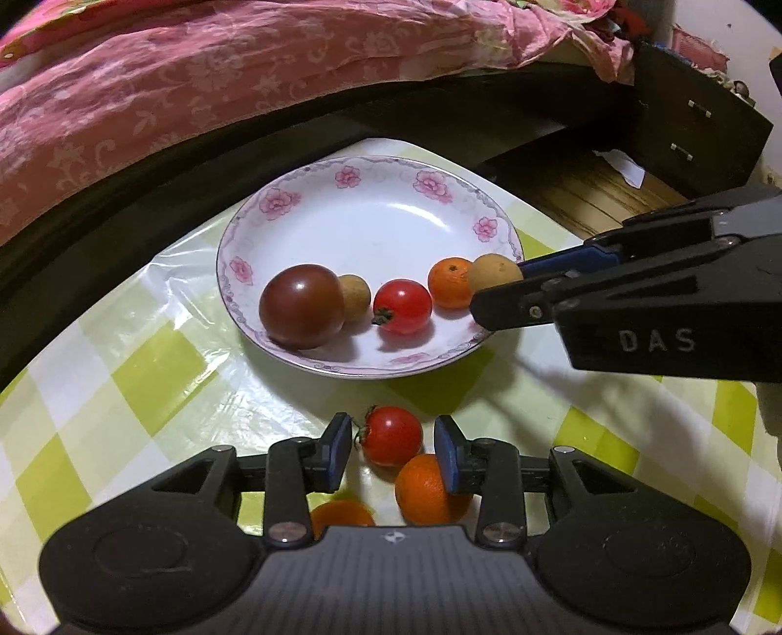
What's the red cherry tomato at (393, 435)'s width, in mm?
28 mm
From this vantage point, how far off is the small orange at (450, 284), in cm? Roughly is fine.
20 cm
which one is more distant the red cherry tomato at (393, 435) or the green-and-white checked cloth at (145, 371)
The green-and-white checked cloth
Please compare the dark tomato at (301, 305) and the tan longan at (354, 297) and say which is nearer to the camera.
The dark tomato
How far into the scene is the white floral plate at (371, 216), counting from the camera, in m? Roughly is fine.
0.25 m
